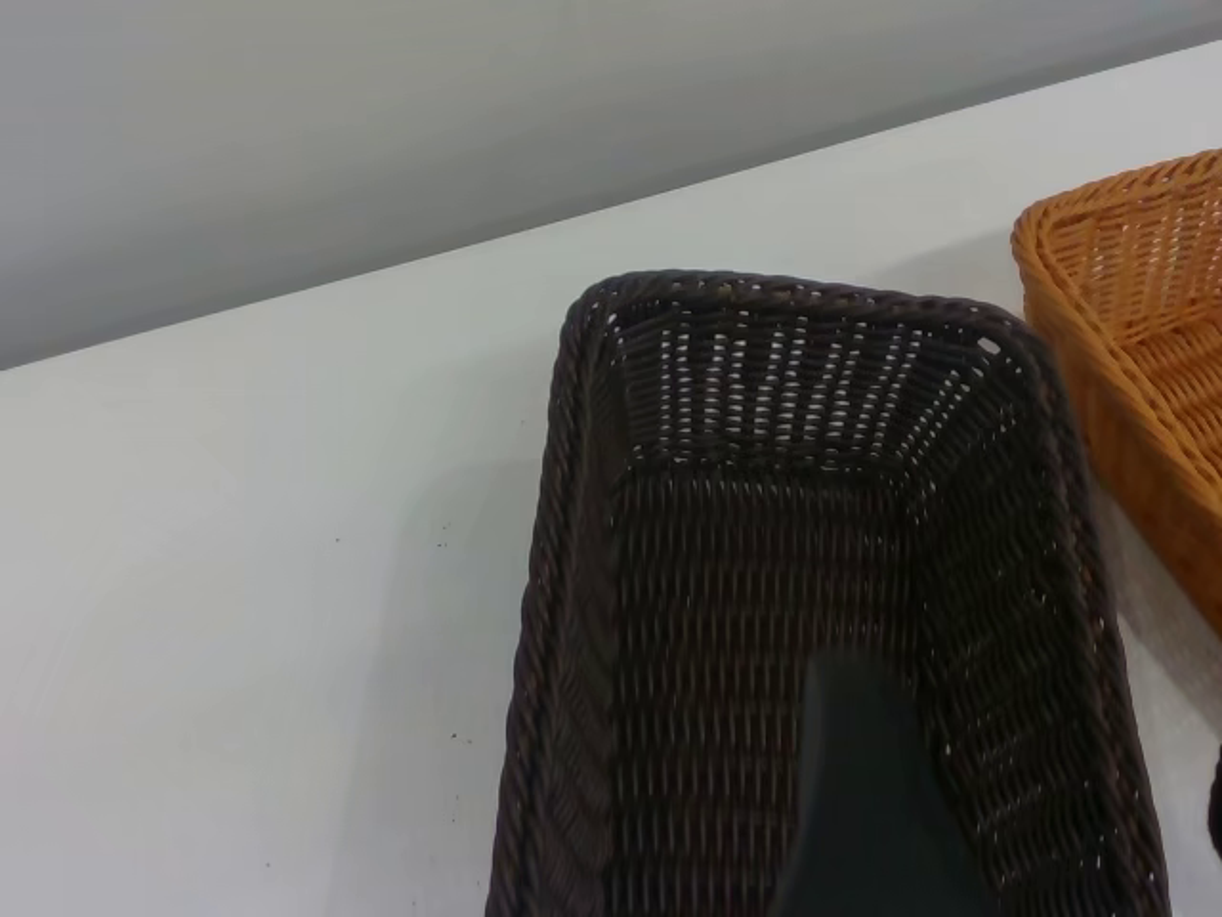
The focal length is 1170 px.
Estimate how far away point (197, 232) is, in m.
0.626
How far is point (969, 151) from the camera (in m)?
0.697
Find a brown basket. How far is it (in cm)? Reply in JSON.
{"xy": [795, 467], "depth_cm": 54.6}
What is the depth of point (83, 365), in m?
0.572
